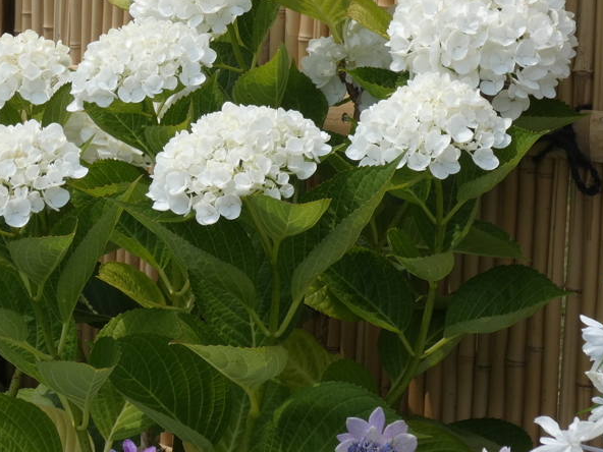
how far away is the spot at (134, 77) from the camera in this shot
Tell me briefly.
1.51 m or so.

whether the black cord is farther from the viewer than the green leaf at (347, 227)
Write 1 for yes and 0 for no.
1

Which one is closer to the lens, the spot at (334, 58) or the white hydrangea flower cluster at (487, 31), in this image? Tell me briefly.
The white hydrangea flower cluster at (487, 31), I think.

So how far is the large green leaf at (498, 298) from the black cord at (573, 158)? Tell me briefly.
About 0.22 m, straight-line.

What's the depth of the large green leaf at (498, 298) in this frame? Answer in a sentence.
It's about 1.57 m away.

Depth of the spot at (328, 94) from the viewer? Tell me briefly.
Roughly 1.74 m.

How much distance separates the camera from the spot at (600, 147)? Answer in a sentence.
It's about 1.68 m away.

